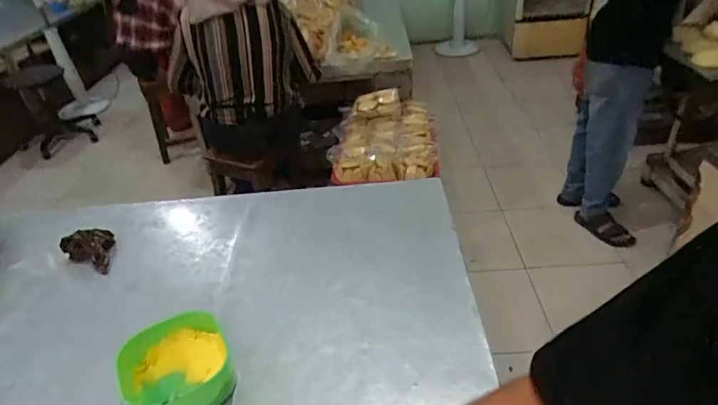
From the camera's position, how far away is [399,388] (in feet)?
1.96

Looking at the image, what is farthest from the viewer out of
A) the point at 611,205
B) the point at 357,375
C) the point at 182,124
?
the point at 182,124

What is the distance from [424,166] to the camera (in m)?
1.70

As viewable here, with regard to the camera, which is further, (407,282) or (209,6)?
(209,6)

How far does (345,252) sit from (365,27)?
1.38m

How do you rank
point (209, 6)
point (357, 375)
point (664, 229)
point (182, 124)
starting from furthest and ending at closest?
1. point (182, 124)
2. point (664, 229)
3. point (209, 6)
4. point (357, 375)

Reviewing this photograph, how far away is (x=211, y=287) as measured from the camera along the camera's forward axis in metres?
0.76

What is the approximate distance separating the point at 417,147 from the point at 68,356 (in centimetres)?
132.3

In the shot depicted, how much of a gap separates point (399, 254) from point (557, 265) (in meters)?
1.25

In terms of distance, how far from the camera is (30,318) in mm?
733

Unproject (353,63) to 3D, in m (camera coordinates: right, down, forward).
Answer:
(-0.022, -0.571, 1.935)

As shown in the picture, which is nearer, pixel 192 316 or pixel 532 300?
pixel 192 316

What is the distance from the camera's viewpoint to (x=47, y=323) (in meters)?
0.73

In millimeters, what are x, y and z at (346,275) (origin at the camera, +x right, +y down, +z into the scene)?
(-20, 120, 775)

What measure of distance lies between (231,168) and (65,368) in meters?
1.20

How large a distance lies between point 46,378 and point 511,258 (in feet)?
5.28

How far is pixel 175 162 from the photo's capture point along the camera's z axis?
2.75 m

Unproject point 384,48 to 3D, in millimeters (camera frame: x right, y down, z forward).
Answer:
(105, -640, 1958)

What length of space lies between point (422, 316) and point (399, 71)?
151.8 cm

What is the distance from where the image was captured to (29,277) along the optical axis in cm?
76.0

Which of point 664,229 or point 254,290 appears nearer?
point 254,290

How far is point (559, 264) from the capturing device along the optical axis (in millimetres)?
1842

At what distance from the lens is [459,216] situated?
6.374 feet
